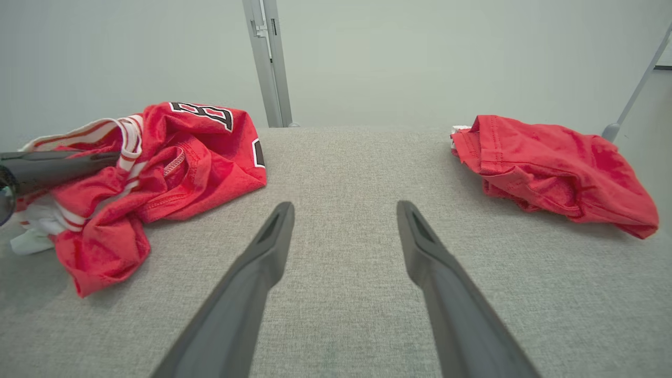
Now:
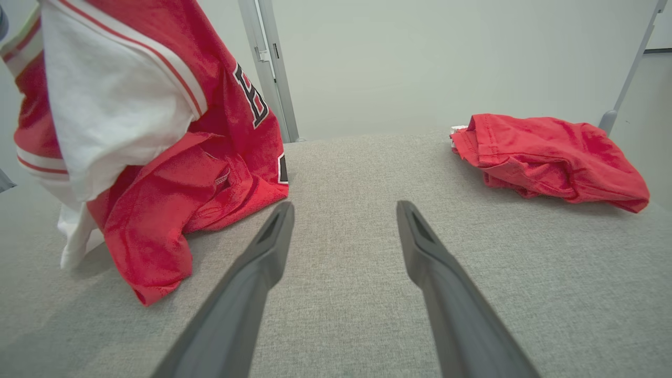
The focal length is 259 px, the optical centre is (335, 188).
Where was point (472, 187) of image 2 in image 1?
[469, 195]
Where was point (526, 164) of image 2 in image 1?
[531, 175]
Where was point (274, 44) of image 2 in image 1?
[272, 19]
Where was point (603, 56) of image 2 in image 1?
[613, 67]
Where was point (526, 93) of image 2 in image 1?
[531, 98]
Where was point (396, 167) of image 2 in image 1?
[389, 164]
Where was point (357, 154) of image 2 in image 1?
[349, 146]
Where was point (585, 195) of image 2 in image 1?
[591, 215]
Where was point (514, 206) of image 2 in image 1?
[513, 219]
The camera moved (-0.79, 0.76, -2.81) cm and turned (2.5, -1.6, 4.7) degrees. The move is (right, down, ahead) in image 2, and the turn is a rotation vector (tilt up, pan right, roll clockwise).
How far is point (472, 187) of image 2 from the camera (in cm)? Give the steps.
Match in image 1: (469, 195)
Lens distortion: small
Without the rotation = (469, 195) rotated by (-2.5, 1.6, -4.7) degrees = (479, 195)
Parallax in y = 195 - 187 = 8 px, too small to triangulate
Depth: about 28.9 cm
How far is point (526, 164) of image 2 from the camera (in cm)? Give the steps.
Match in image 1: (531, 175)
Lens distortion: small
Without the rotation = (531, 175) rotated by (-2.5, 1.6, -4.7) degrees = (541, 170)
Parallax in x = 541 - 526 = 15 px
Pixels from centre = 541 - 335 = 206 px
Depth = (focal length * move right - pixels from centre * move ahead) / parallax = (259 * (-0.79) - 206 * (-2.81)) / 15 = (-204.61 - (-578.86)) / 15 = 374.25 / 15 = 24.9 cm
